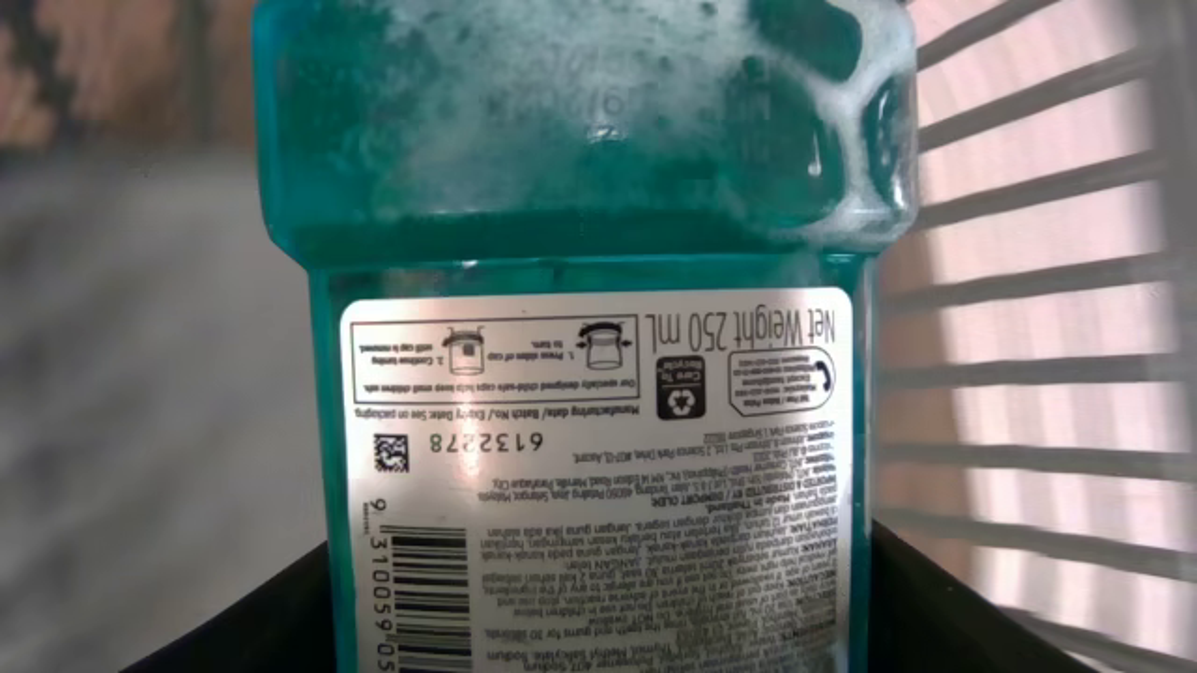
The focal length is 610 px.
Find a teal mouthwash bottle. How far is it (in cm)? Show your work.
Pixel: (588, 184)
Edge pixels: (315, 336), (870, 336)
Size in the image = 870 − 315 = 555 px
Real size ≈ 6.5 cm
Depth = focal length × real size ÷ size in the image = 610 × 6.5 ÷ 555 = 7.1 cm
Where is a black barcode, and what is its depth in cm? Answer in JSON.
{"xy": [431, 559], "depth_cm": 6.6}
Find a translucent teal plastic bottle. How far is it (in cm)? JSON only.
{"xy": [520, 146], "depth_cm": 6.7}
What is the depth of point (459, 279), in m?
0.07
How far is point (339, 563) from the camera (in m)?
0.07
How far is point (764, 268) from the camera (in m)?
0.07
